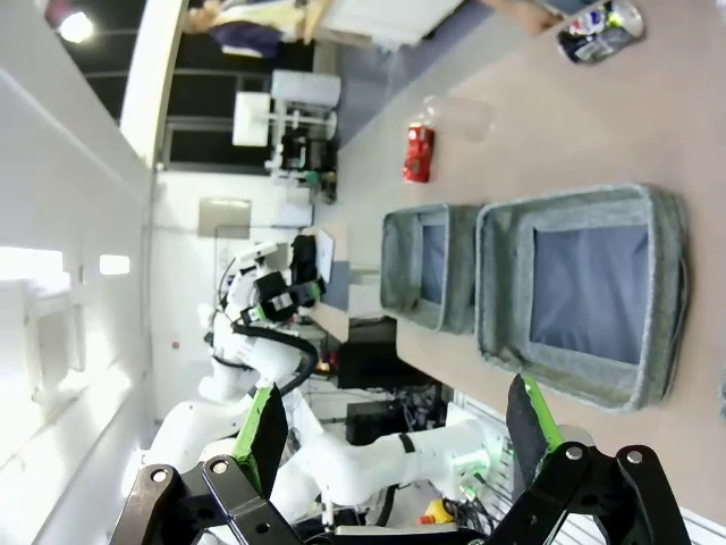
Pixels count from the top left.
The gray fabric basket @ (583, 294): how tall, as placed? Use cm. 7.5 cm
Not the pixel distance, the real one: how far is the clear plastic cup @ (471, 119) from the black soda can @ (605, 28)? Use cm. 32.8 cm
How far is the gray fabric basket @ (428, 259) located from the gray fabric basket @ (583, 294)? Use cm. 43.7 cm
